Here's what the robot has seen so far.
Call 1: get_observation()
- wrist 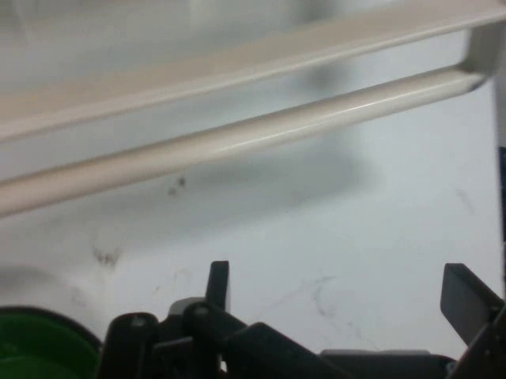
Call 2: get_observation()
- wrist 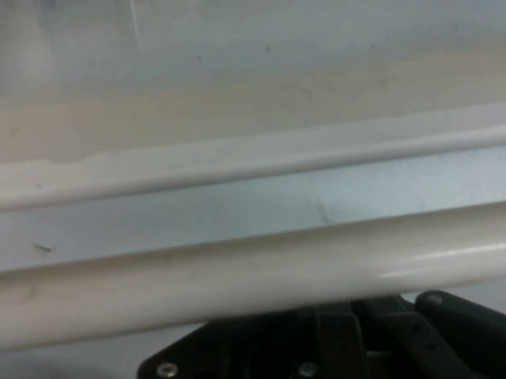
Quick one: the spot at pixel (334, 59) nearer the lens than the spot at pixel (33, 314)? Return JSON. {"result": false}
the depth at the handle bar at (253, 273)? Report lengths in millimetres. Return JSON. {"result_mm": 134}
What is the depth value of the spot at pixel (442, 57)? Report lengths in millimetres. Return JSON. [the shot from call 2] {"result_mm": 276}
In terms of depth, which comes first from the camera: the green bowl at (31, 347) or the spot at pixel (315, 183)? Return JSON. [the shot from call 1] {"result": "green bowl at (31, 347)"}
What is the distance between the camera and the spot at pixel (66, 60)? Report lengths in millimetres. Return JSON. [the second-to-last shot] {"result_mm": 406}
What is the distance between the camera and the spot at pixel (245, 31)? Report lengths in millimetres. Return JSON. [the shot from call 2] {"result_mm": 281}
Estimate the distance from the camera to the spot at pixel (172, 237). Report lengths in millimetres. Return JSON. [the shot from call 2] {"result_mm": 248}
